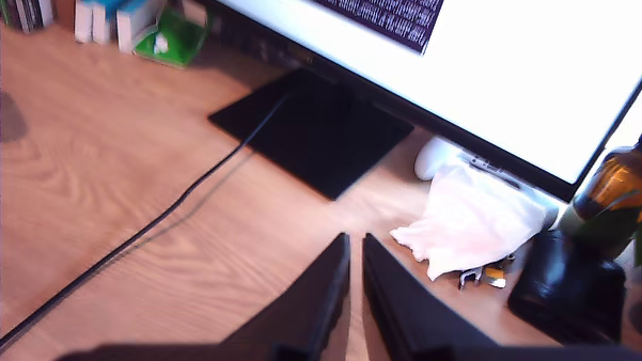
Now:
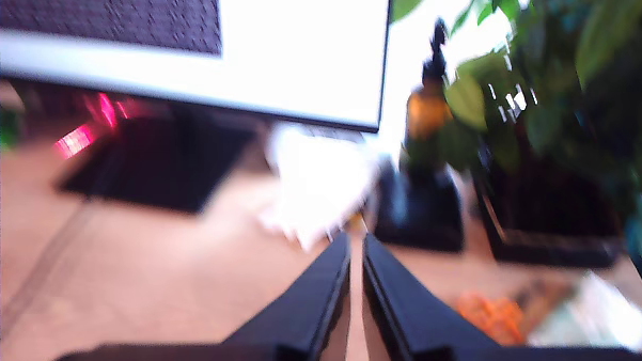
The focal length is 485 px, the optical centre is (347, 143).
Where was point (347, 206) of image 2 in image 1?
[492, 252]
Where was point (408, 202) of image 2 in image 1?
[564, 273]
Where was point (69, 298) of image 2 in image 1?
[195, 241]
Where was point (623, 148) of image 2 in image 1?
out of view
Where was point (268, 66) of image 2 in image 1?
[468, 81]
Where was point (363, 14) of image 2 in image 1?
[613, 61]
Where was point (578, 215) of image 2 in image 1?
out of view
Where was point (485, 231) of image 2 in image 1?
out of view
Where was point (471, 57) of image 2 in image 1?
out of view
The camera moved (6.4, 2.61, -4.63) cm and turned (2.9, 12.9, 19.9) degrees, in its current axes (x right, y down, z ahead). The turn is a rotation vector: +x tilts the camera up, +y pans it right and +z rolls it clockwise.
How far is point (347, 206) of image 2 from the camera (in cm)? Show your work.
In image 1: (492, 252)
Lens distortion: small
With the camera's turn undone = (492, 252) rotated by (-2.9, -12.9, -19.9) degrees = (413, 236)
Parallax in x = 413 - 347 = 66 px
Pixels from centre = 413 - 347 = 66 px
Depth = (focal length * move right - pixels from centre * move ahead) / parallax = (485 * 6.4 - 66 * (-4.63)) / 66 = (3104 - (-305.58)) / 66 = 3409.58 / 66 = 51.7 cm
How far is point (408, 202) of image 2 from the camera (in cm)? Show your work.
In image 1: (564, 273)
Lens distortion: small
With the camera's turn undone = (564, 273) rotated by (-2.9, -12.9, -19.9) degrees = (479, 229)
Parallax in x = 479 - 408 = 71 px
Pixels from centre = 479 - 347 = 132 px
Depth = (focal length * move right - pixels from centre * move ahead) / parallax = (485 * 6.4 - 132 * (-4.63)) / 71 = (3104 - (-611.16)) / 71 = 3715.16 / 71 = 52.3 cm
